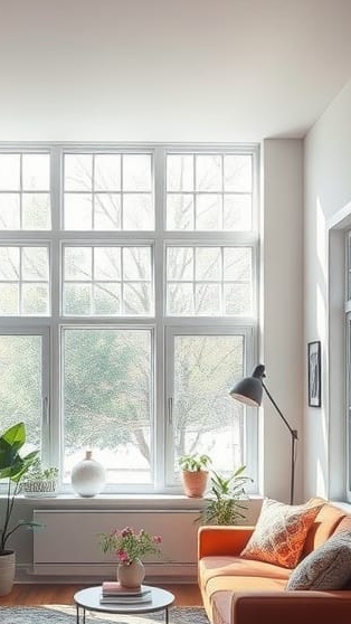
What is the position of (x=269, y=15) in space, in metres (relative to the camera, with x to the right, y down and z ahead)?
(0.49, -1.54, 4.83)

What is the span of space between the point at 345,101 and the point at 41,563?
3.92 meters

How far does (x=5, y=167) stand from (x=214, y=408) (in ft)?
8.44

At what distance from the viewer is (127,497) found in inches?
266

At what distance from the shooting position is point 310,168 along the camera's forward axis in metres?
6.85

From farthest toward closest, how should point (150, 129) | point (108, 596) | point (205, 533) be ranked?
point (150, 129) → point (205, 533) → point (108, 596)

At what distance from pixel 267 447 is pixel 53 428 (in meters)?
1.69

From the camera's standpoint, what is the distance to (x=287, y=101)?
623 cm

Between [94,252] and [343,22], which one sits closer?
[343,22]

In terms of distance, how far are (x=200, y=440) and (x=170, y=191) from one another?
2.01 metres

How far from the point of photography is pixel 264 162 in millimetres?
7125

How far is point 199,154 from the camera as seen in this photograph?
24.1 ft

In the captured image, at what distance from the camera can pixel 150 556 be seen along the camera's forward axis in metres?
6.62

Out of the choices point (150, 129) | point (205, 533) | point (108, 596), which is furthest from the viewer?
point (150, 129)

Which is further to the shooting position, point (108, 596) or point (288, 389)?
point (288, 389)

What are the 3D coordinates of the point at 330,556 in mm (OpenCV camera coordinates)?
(702, 1106, 4005)

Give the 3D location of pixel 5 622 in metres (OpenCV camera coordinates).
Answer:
(-1.07, 1.95, 5.42)

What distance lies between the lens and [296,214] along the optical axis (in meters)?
7.08

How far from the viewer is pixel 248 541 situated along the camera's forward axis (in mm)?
5645

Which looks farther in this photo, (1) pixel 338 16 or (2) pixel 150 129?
(2) pixel 150 129

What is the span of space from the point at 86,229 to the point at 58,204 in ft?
0.99

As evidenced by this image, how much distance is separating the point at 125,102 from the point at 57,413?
2431 mm

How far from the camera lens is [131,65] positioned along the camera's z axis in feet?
18.1
